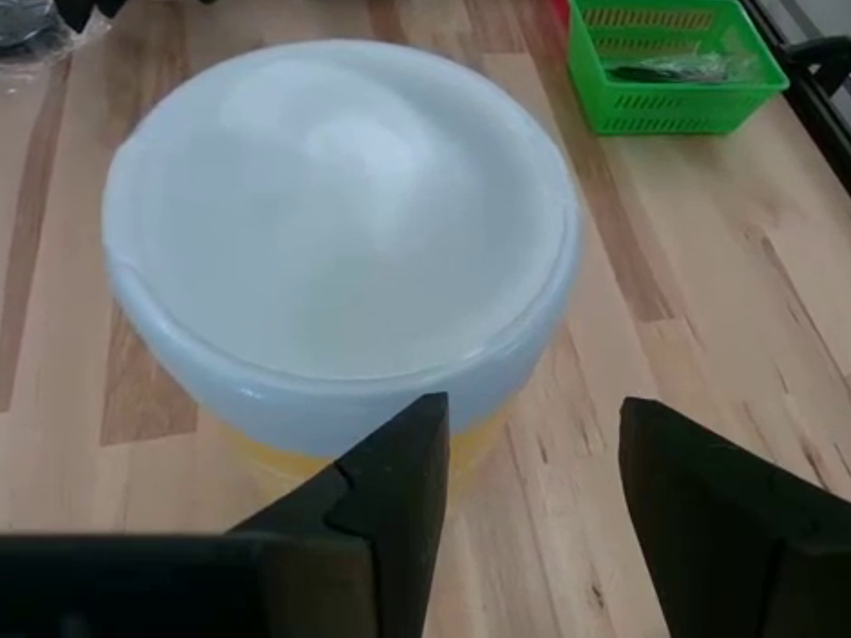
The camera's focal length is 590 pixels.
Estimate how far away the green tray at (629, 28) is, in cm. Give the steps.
Actual size ~ 16.0 cm
Opposite edges: (569, 62), (775, 62)
Apparent size = 775 - 569 = 206 px
Depth = focal length * actual size / apparent size = 590 * 16.0 / 206 = 45.8 cm
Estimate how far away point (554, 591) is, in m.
0.293
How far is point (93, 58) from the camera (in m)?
0.430
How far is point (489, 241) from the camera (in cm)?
13.1
